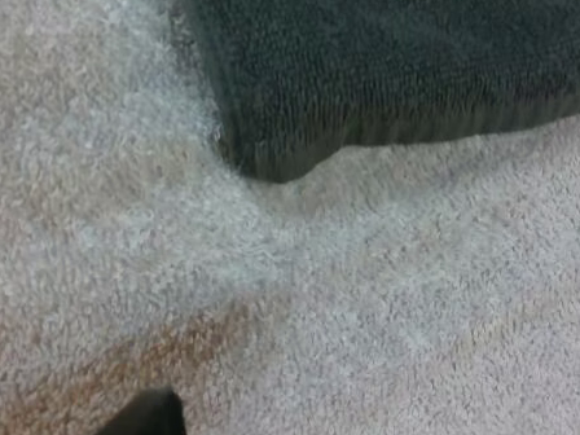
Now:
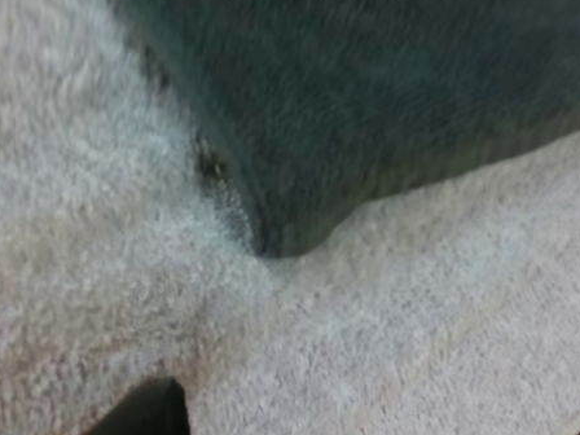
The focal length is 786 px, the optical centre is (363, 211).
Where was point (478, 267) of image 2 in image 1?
[559, 249]
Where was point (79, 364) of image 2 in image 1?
[193, 270]
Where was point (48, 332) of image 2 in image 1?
[171, 238]
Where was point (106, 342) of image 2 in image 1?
[218, 256]
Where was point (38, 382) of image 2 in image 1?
[158, 279]
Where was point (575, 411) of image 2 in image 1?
out of view
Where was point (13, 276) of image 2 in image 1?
[149, 186]
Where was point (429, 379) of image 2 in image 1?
[500, 346]
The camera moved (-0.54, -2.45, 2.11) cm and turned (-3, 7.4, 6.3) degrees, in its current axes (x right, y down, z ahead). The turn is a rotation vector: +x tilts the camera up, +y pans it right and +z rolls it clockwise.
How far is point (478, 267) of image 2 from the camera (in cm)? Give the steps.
Match in image 1: (559, 249)
Lens distortion: small
Corrected for the turn = (559, 249) rotated by (3, -7.4, -6.3) degrees = (455, 192)
Parallax in y = 192 - 267 = -75 px
Pixels from centre = 192 - 211 = -19 px
Depth = (focal length · move down - pixels from centre · move ahead) / parallax = (786 · (-2.45) - (-19) · 2.11) / (-75) = (-1925.7 - (-40.09)) / (-75) = -1885.61 / (-75) = 25.1 cm
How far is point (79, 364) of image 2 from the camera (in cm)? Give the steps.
Match in image 1: (193, 270)
Lens distortion: small
Corrected for the turn = (193, 270) rotated by (3, -7.4, -6.3) degrees = (90, 255)
Parallax in y = 255 - 364 = -109 px
Pixels from centre = 255 - 211 = 44 px
Depth = (focal length · move down - pixels from centre · move ahead) / parallax = (786 · (-2.45) - 44 · 2.11) / (-109) = (-1925.7 - 92.84) / (-109) = -2018.54 / (-109) = 18.5 cm
